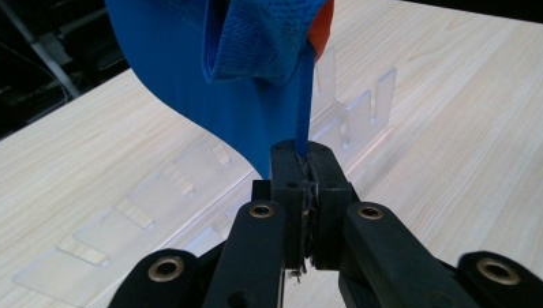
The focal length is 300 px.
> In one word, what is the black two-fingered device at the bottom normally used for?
Gripping
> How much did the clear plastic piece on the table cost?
I can't tell its price from the photo.
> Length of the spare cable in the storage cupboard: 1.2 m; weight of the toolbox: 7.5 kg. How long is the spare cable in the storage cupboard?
1.2 m
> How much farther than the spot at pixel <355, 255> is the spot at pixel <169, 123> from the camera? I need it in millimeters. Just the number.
280
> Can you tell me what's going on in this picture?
A black robotic gripper is holding a blue item, with blue textured fabric and a bit of orange by it, above a light wood-grain surface with a clear plastic slotted piece on it.
